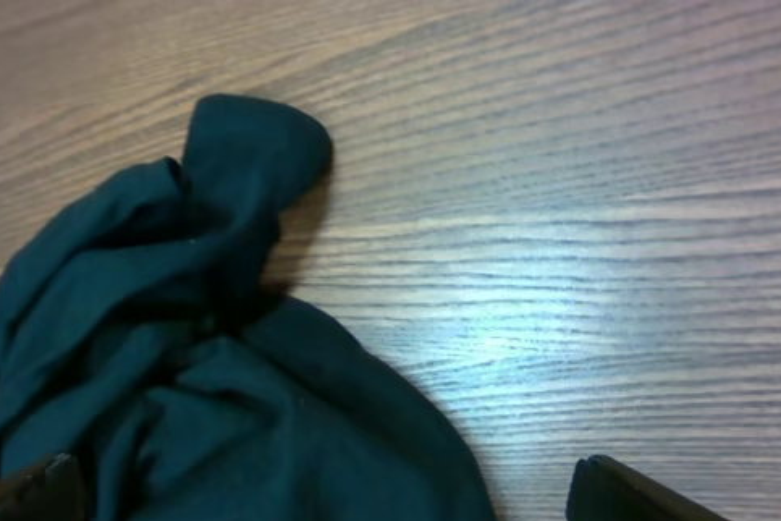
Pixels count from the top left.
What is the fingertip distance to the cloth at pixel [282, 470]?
15 centimeters
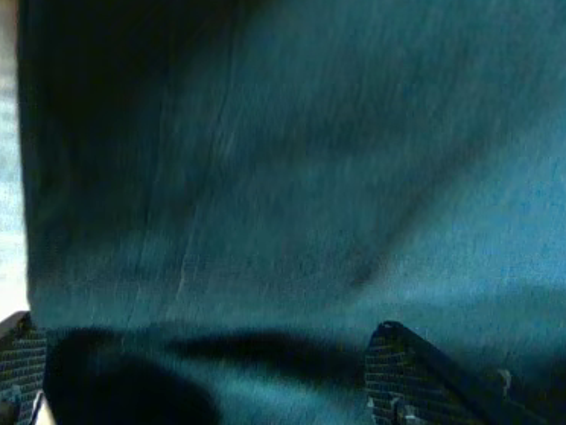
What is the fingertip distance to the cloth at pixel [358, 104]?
5 centimeters
